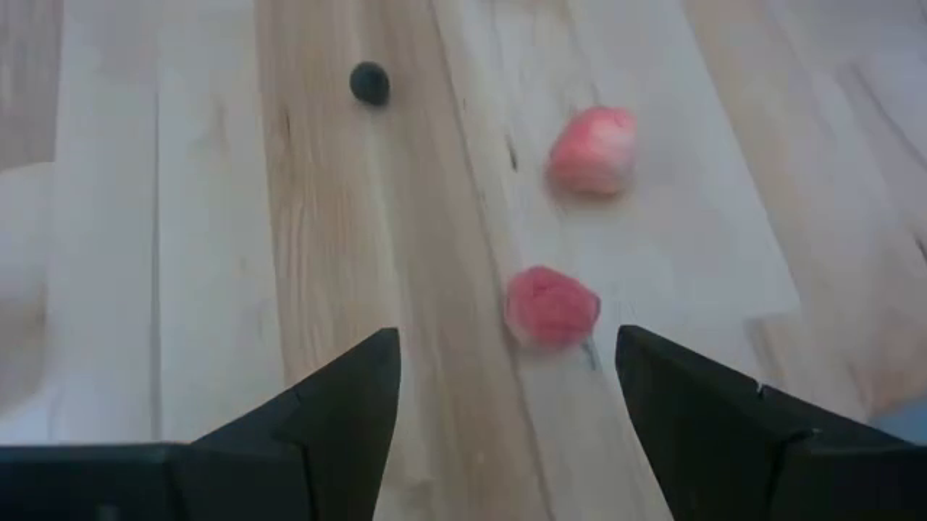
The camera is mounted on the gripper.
<question>Along the approach axis, how far is the small dark berry ahead of the jaws? Round it.</question>
<answer>~10 cm</answer>
<question>What is the lateral distance, with direction, from the gripper tips to the small dark berry? Round it.</question>
<answer>5 cm to the left</answer>
<question>For the hand to aim right at the small dark berry, up or down according to its camera?</question>
<answer>up</answer>
